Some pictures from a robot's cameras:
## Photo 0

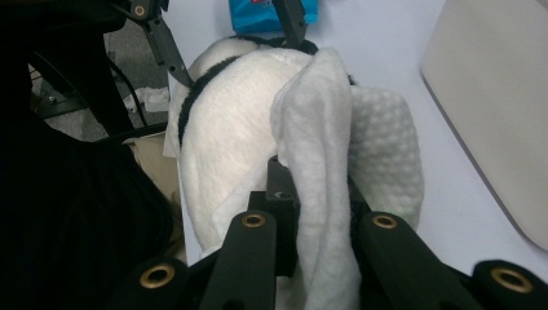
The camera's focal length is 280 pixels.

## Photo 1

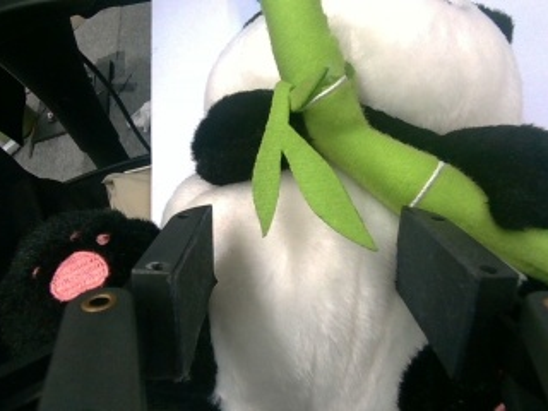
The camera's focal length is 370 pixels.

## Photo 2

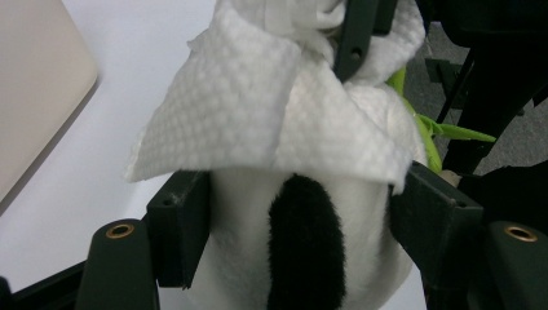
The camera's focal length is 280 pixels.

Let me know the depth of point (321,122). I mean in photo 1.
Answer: 11.0 cm
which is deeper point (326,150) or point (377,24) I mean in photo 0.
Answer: point (377,24)
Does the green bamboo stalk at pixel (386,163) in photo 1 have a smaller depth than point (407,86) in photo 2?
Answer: yes
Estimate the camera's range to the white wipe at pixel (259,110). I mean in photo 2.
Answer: 8.0 cm
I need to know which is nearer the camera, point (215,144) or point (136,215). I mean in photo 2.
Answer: point (215,144)
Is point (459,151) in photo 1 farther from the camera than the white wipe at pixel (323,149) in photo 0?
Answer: yes
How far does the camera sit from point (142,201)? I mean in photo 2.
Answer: 21.1 cm
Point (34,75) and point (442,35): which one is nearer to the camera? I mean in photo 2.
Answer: point (34,75)
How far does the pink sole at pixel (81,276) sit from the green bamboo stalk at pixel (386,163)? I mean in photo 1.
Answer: 9.3 cm
